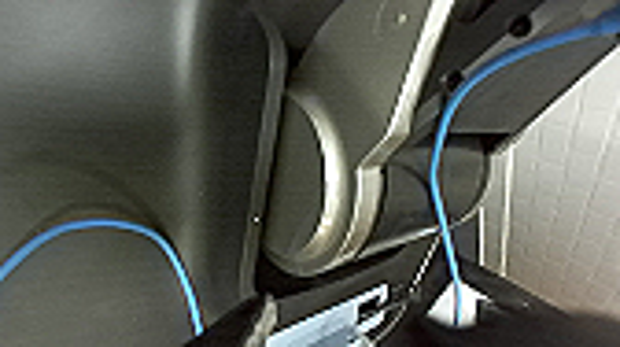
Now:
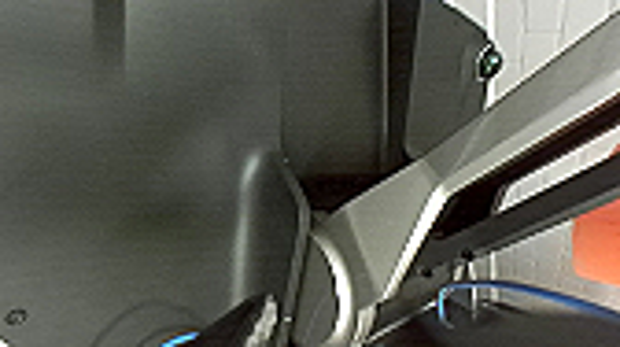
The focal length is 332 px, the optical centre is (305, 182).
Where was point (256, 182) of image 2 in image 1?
[208, 11]
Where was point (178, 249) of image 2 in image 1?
[81, 91]
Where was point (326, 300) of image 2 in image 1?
[309, 188]
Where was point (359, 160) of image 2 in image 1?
hidden
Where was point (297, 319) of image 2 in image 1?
[268, 219]
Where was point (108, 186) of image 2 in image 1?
out of view
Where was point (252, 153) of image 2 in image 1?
out of view
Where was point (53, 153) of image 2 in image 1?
out of view
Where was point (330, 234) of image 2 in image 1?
[317, 90]
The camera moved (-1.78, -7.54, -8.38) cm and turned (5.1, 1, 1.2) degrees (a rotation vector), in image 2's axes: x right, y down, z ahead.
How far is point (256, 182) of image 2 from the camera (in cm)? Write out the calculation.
Same point in image 1: (208, 11)
Lens distortion: small
Without the rotation = (208, 11) rotated by (-5.1, -1, -1.2) degrees = (203, 48)
Shift in y = 48 - 182 = -134 px
Pixels from centre = 48 - 182 = -134 px
Depth = (focal length · move down - pixels from centre · move ahead) / shift = (332 · (-7.54) - (-134) · (-8.38)) / (-134) = (-2503.28 - 1122.92) / (-134) = -3626.2 / (-134) = 27.1 cm
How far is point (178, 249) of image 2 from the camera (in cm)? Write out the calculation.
Same point in image 1: (81, 91)
Lens distortion: small
Without the rotation = (81, 91) rotated by (-5.1, -1, -1.2) degrees = (75, 126)
Shift in y = 126 - 249 = -123 px
Pixels from centre = 126 - 182 = -56 px
Depth = (focal length · move down - pixels from centre · move ahead) / shift = (332 · (-7.54) - (-56) · (-8.38)) / (-123) = (-2503.28 - 469.28) / (-123) = -2972.56 / (-123) = 24.2 cm
